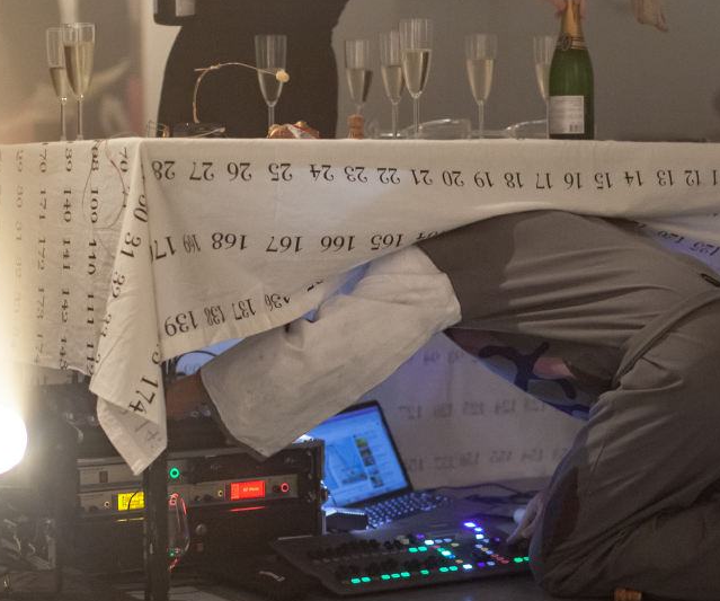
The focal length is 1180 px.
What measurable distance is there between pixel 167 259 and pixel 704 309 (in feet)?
2.66

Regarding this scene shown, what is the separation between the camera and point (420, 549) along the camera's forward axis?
2034 mm

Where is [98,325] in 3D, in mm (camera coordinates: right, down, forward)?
(-373, 36, 1706)

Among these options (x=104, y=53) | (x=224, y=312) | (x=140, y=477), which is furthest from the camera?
(x=104, y=53)

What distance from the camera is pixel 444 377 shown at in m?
2.88

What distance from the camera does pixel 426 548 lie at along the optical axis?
6.72ft

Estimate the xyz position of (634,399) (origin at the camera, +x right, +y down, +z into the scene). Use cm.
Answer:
(42, 15, 177)

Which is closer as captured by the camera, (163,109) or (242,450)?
(242,450)

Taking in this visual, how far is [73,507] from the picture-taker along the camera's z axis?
192cm

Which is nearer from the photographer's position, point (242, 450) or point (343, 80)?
point (242, 450)

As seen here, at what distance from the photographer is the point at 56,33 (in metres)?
1.99

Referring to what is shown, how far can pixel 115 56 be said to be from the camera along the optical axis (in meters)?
2.62

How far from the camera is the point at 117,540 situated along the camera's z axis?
1.94m

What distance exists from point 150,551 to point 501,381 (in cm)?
139

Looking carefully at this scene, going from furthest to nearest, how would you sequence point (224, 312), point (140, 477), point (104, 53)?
point (104, 53) → point (140, 477) → point (224, 312)

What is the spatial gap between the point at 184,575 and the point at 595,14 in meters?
1.81

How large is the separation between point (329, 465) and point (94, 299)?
3.02 ft

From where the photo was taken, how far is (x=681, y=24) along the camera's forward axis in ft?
10.2

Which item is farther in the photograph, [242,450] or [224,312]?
[242,450]

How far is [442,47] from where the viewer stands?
2889 millimetres

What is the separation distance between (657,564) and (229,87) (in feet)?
4.85

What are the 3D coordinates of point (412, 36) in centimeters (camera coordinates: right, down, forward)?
(10, -50, 223)

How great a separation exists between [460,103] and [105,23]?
0.86 metres
